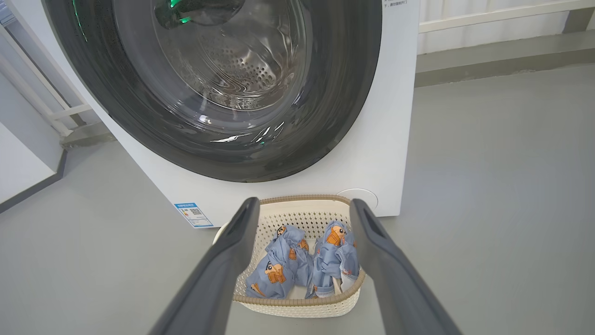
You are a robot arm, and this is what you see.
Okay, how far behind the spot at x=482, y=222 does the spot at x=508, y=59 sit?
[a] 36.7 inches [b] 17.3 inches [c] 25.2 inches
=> [b] 17.3 inches
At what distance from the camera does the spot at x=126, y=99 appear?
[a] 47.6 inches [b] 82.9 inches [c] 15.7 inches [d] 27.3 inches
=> [c] 15.7 inches
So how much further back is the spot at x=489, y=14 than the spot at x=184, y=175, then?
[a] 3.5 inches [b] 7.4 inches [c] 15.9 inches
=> [c] 15.9 inches
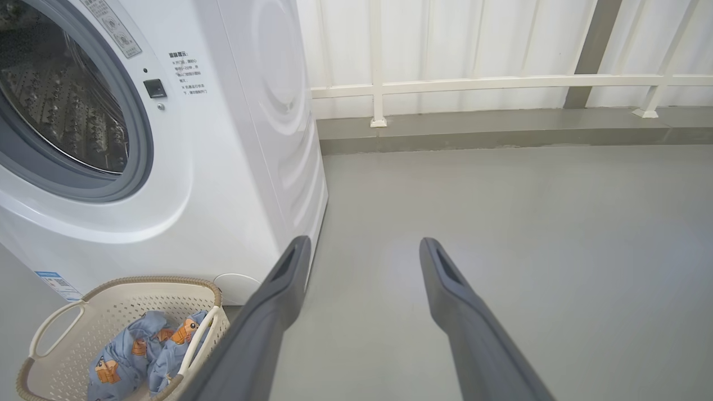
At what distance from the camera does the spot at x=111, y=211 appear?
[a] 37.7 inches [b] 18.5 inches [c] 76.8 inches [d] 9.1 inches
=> [b] 18.5 inches
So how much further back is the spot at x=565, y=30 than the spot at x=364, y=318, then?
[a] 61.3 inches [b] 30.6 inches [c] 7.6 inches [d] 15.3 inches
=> [d] 15.3 inches
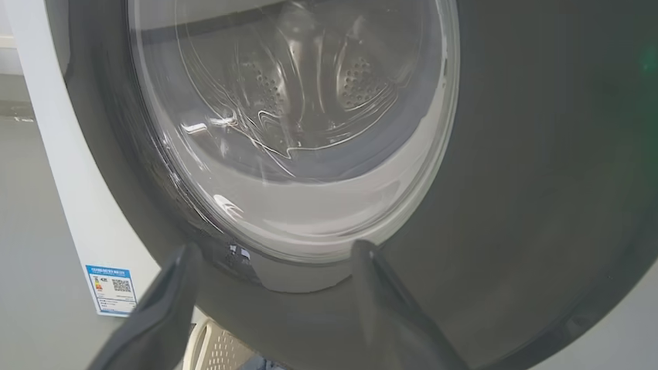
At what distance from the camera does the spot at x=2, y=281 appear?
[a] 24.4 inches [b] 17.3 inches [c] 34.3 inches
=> [a] 24.4 inches
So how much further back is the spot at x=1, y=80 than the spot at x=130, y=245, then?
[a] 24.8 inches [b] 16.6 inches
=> [a] 24.8 inches
